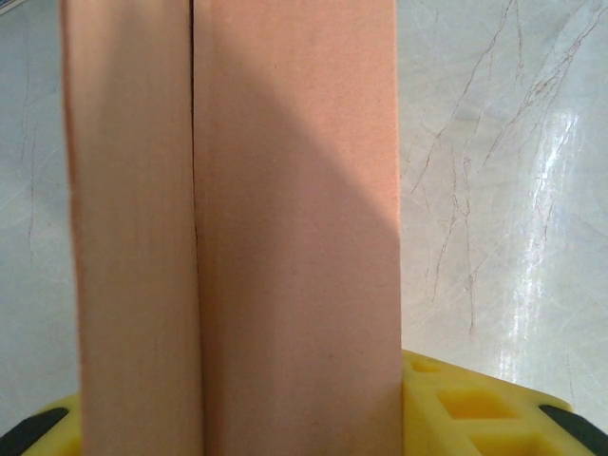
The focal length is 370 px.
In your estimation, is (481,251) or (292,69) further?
(481,251)

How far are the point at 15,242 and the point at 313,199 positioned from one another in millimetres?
199

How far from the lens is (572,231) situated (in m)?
0.16

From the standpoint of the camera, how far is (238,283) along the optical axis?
70mm

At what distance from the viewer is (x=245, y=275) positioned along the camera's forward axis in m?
0.07

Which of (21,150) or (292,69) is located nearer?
(292,69)

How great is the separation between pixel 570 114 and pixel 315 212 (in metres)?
0.16

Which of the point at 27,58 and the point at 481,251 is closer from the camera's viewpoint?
the point at 481,251

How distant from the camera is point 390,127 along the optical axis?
0.229 feet

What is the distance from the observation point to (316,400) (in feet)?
0.23

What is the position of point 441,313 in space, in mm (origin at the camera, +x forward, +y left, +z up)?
(169, -65, -39)

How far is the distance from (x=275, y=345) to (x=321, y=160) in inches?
1.39

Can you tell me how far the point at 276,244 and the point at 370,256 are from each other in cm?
1.8

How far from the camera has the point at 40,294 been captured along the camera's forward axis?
0.635ft

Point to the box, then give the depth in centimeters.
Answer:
(286, 229), 6.9 centimeters

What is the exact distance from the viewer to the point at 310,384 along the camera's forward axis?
0.229 feet

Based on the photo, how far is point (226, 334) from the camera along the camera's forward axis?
0.230 feet

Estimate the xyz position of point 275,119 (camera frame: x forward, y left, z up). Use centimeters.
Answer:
(6.8, 0.4, 2.0)
